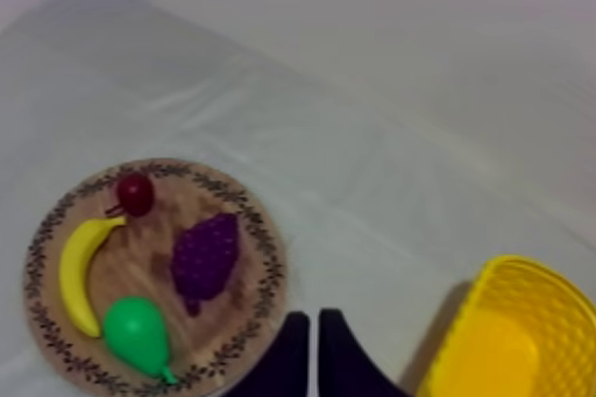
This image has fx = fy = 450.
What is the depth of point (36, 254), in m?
0.44
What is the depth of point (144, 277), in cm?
46.1
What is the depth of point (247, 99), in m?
0.63
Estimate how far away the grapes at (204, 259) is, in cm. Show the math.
Real span ≈ 8.5 cm
Edge pixels: (204, 219), (204, 300)
Apparent span = 300 − 219 = 81 px
Depth = focal length × real span ÷ apparent span = 450 × 8.5 ÷ 81 = 47.2 cm
